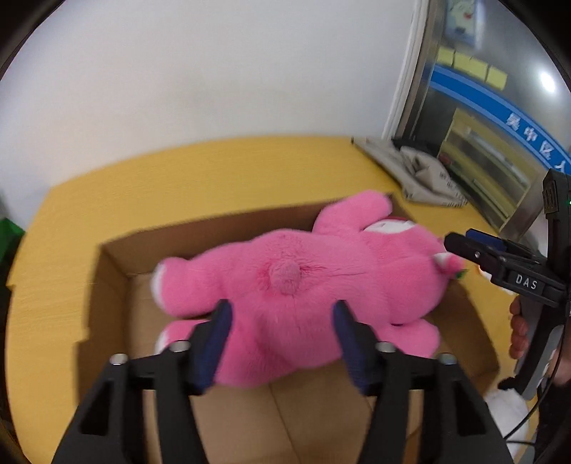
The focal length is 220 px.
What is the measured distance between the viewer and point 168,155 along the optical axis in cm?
50.7

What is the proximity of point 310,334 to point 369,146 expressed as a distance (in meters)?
0.663

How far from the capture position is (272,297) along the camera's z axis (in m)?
0.160

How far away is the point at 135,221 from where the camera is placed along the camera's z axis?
33.3 cm

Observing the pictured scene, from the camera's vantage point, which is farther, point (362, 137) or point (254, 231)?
point (362, 137)

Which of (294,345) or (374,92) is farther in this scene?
(374,92)

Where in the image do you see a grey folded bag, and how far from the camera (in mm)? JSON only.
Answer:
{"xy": [421, 175], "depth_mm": 476}

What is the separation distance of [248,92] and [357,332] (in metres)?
0.653

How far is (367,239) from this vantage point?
0.215m

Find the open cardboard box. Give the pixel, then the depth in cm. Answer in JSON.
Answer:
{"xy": [118, 271], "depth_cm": 24.0}

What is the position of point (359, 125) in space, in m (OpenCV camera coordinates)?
(0.298, -0.462, 0.711)

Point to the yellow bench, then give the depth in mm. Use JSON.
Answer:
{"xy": [214, 171], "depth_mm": 460}

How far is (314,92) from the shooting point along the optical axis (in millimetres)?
567

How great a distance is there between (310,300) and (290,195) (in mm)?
304

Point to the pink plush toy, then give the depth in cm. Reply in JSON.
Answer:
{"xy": [293, 286], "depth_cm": 16.0}

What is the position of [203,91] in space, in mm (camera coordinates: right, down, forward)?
(-216, -424, 462)

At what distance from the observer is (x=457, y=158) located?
589 mm

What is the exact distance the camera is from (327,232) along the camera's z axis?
229 mm

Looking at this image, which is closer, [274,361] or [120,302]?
[274,361]

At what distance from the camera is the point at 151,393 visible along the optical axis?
0.533 feet

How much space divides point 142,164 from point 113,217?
8.41 inches
